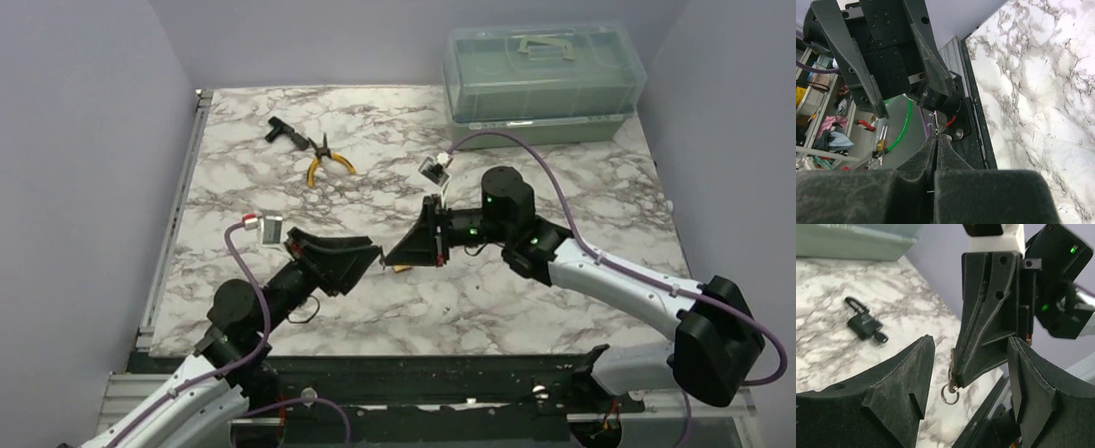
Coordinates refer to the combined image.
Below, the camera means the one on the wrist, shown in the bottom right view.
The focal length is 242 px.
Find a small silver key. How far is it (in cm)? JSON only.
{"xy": [951, 367], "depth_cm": 18.3}
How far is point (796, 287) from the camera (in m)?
0.447
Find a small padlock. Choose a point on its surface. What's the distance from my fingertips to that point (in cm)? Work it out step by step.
Where the fingertips would meet: pixel (970, 343), depth ~ 14.9 cm
Small padlock: pixel (865, 324), depth ~ 47.6 cm
Forward = object depth - fingertip depth = 47.6 - 14.9 = 32.7 cm
Right of the fingertips ~ -22.3 cm
Down from the fingertips ~ 0.5 cm
Total distance = sqrt(forward**2 + right**2 + down**2) = sqrt(32.7**2 + (-22.3)**2 + 0.5**2) = 39.6 cm
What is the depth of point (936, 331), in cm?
70.3
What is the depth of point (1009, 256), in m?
0.215
